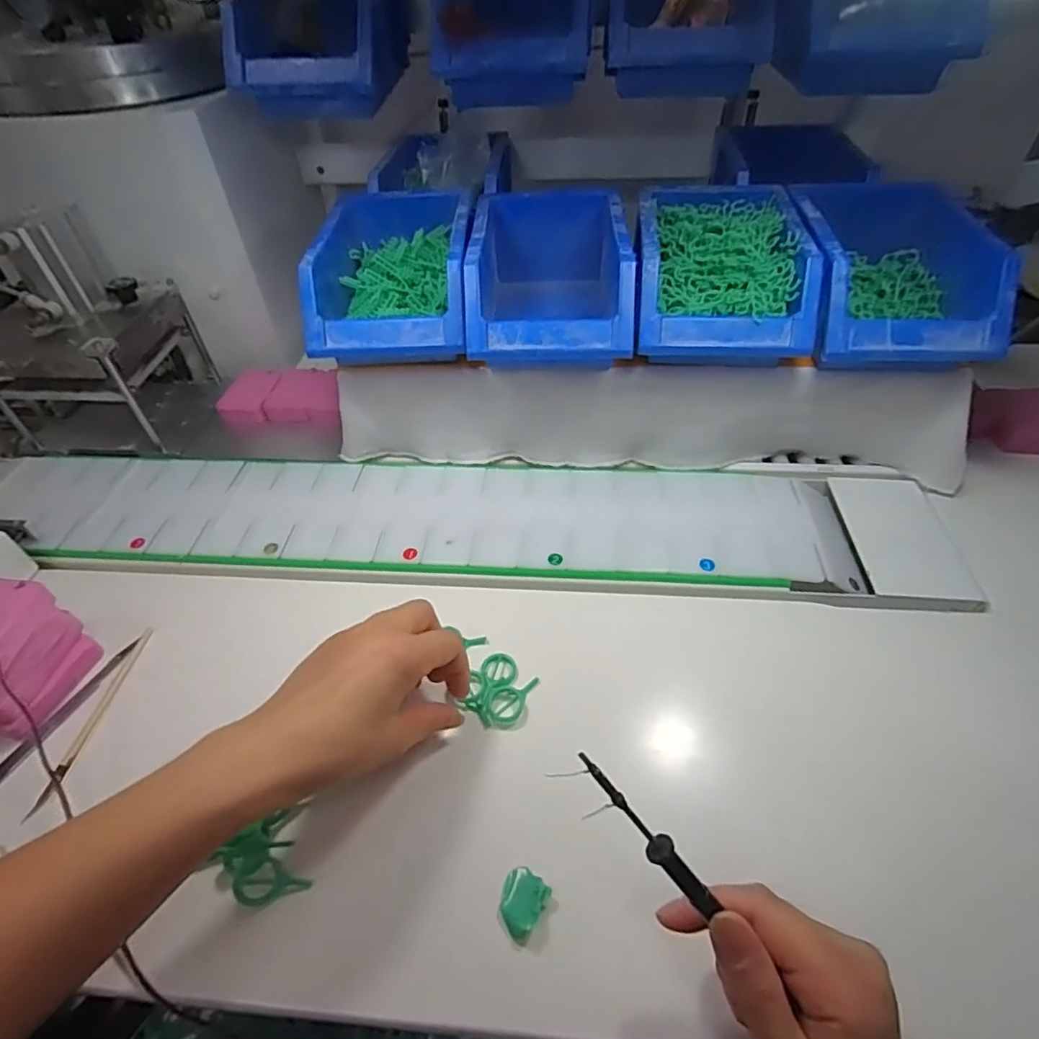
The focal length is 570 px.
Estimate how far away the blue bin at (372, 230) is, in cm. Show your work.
Edge pixels: (298, 278), (462, 278)
Actual size ≈ 13.9 cm
Size in the image = 462 - 298 = 164 px
Distance = focal length * actual size / size in the image = 570 * 13.9 / 164 = 48.3 cm
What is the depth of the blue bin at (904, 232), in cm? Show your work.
Edge pixels: (790, 189), (1005, 354)
Actual size ≈ 20.7 cm
Size in the image = sqrt((1005 - 790)^2 + (354 - 189)^2) = 271 px
Distance = focal length * actual size / size in the image = 570 * 20.7 / 271 = 43.5 cm
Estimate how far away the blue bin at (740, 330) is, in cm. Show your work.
Edge pixels: (639, 276), (823, 276)
Actual size ≈ 14.9 cm
Size in the image = 823 - 639 = 184 px
Distance = focal length * actual size / size in the image = 570 * 14.9 / 184 = 46.2 cm
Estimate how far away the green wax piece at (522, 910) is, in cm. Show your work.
Edge pixels: (540, 877), (508, 935)
Actual size ≈ 3.4 cm
Size in the image = sqrt((540 - 508)^2 + (935 - 877)^2) = 66 px
Distance = focal length * actual size / size in the image = 570 * 3.4 / 66 = 29.4 cm
